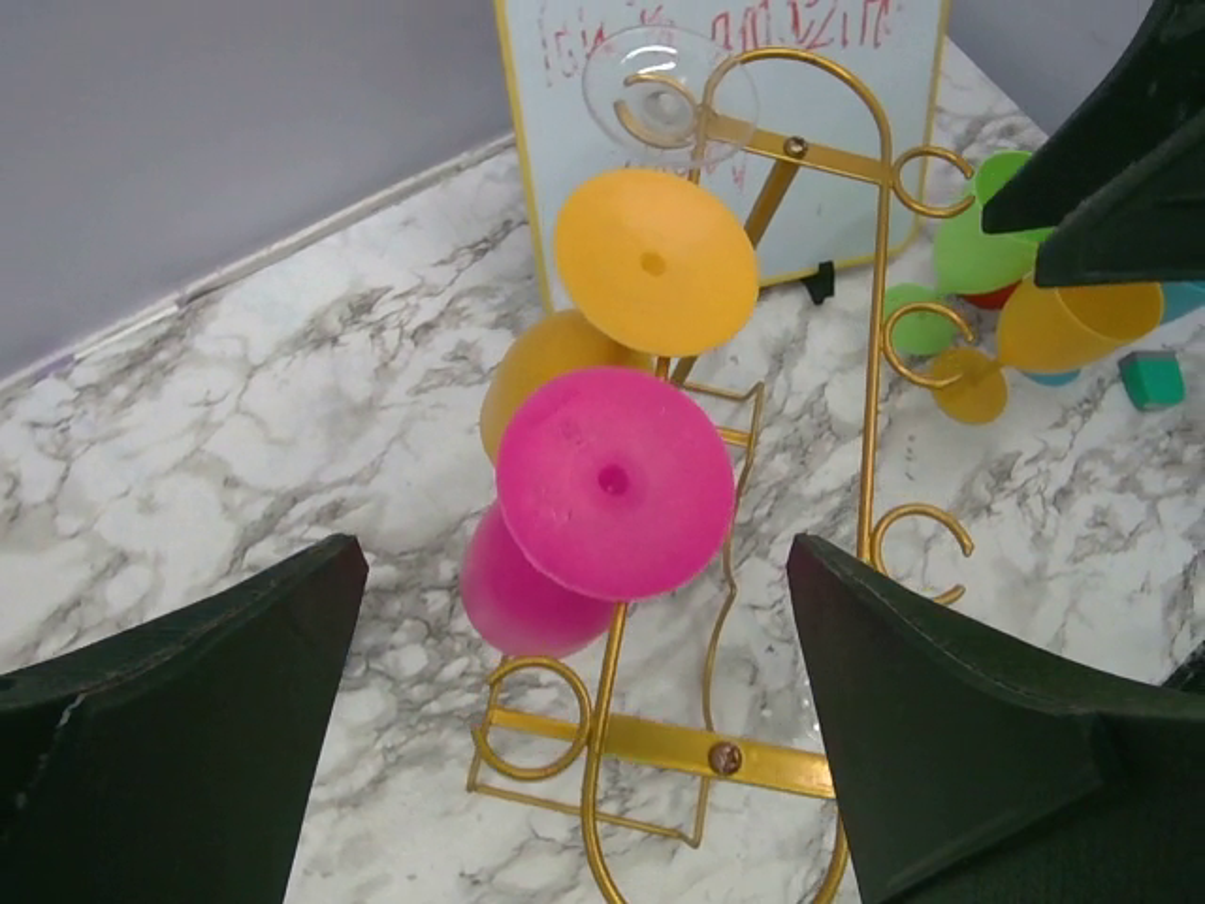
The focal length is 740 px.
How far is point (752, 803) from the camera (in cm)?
52.4
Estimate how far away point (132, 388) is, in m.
0.57
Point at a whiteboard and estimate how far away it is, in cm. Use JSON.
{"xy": [885, 38], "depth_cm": 56.1}
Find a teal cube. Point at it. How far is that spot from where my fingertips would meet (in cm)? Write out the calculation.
Where the fingertips would meet: at (575, 554), depth ≈ 14.9 cm
Teal cube: at (1153, 377), depth ≈ 66.4 cm
Forward = object depth - fingertip depth = 66.4 - 14.9 = 51.5 cm
Right of the fingertips ≈ 50.2 cm
Down from the fingertips ≈ -9.5 cm
Distance = √(forward² + right² + down²) = √(51.5² + 50.2² + (-9.5)²) = 72.5 cm
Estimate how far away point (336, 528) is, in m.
0.56
